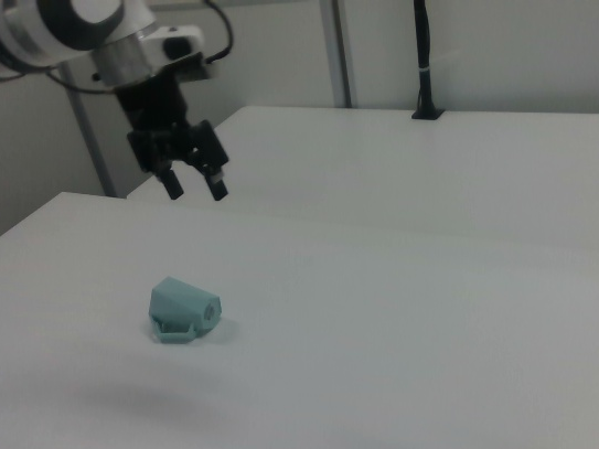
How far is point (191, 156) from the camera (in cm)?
84.4
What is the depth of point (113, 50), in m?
0.77
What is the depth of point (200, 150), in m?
0.83
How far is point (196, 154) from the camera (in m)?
0.85
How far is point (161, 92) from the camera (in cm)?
81.0
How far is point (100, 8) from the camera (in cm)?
69.7
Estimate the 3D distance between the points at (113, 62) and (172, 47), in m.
0.07
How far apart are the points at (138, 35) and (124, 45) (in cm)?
2.0
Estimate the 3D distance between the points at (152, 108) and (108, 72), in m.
0.06
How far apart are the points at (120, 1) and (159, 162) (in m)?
0.22
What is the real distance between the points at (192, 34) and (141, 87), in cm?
10.3
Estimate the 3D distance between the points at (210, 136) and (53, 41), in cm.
21.0
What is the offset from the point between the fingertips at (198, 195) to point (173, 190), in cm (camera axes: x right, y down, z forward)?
-3.8, -1.0, 2.0
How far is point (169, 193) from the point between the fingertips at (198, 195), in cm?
4.6
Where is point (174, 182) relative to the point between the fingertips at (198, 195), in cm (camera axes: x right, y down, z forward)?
-3.6, -2.1, 2.1
